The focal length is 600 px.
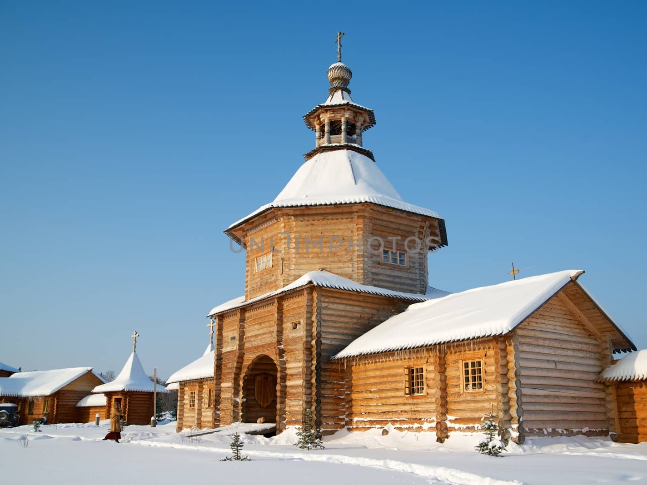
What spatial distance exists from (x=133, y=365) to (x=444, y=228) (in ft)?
89.4

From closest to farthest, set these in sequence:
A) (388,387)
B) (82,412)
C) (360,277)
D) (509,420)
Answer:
(509,420) < (388,387) < (360,277) < (82,412)

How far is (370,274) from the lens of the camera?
2433cm

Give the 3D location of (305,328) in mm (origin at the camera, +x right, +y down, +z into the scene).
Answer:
(-663, 3177, 22153)

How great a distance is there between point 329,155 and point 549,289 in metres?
13.9

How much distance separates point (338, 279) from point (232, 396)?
279 inches

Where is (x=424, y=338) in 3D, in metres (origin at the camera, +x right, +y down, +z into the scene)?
(3.09, 2.95, 18.28)

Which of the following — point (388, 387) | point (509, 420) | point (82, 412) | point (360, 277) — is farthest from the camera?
point (82, 412)

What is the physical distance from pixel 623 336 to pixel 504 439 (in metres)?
6.64

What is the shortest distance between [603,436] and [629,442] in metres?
0.74

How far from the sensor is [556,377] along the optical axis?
17941mm

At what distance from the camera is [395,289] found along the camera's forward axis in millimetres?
25066

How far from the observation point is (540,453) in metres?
14.9

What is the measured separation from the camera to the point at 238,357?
83.6 ft

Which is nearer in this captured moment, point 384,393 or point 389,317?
point 384,393

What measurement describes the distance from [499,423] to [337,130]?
18.2 meters

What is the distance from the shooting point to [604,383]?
62.2 ft

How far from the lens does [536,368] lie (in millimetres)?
17360

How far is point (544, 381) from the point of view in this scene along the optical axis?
17465 mm

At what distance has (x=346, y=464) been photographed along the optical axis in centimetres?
1281

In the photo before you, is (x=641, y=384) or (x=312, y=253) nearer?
(x=641, y=384)

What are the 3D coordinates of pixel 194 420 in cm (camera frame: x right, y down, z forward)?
(-688, 949, 3189)

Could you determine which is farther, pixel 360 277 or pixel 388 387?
pixel 360 277
